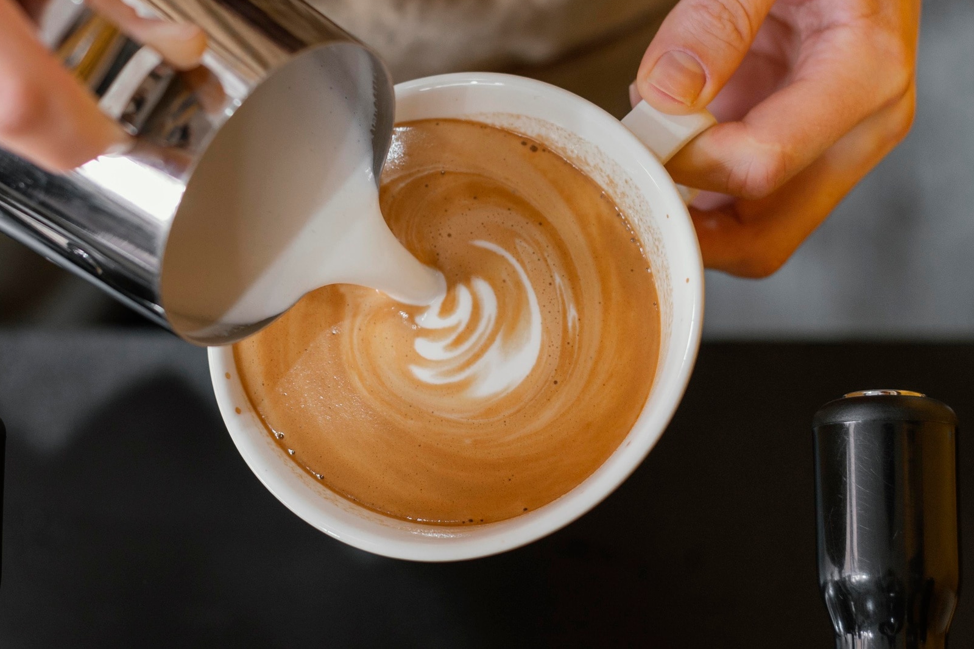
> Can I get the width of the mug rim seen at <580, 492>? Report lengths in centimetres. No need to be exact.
10 centimetres
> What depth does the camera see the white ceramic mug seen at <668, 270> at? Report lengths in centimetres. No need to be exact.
24 centimetres
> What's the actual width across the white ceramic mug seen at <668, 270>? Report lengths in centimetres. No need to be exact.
12 centimetres
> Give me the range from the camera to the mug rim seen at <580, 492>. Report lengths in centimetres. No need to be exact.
22 centimetres
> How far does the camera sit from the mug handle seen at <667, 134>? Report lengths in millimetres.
236 millimetres
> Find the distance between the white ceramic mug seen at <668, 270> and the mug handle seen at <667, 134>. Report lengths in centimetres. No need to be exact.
3 centimetres
